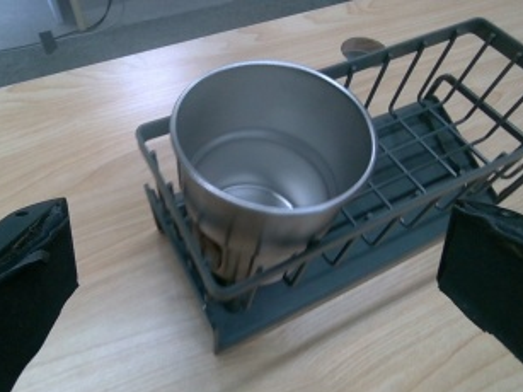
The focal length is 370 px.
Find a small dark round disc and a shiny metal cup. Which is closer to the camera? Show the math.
Small dark round disc: pixel (358, 45), depth ≈ 37.8 cm
Shiny metal cup: pixel (275, 162), depth ≈ 19.6 cm
Depths: 19.6 < 37.8
Answer: shiny metal cup
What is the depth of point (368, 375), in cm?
21.4
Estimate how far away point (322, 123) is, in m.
0.174
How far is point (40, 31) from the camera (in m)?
1.410
